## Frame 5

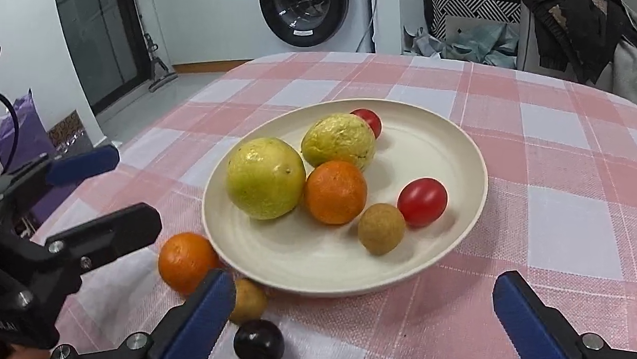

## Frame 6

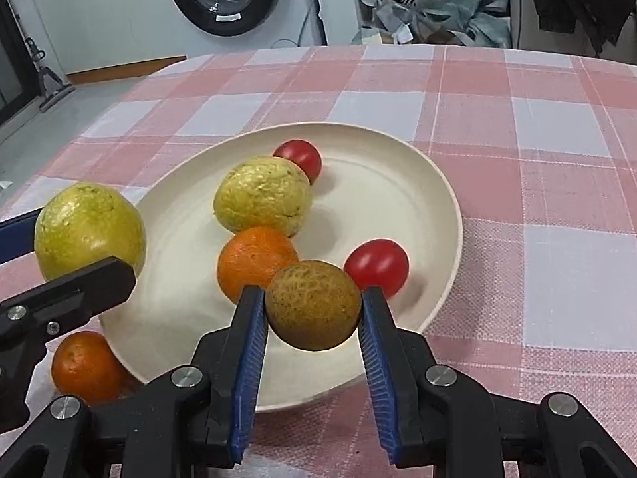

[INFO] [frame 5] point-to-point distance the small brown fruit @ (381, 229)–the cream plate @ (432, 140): 11.0 centimeters.
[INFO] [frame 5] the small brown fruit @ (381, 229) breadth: 2.8 centimeters.
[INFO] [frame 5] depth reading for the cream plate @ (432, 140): 25.0 centimeters.
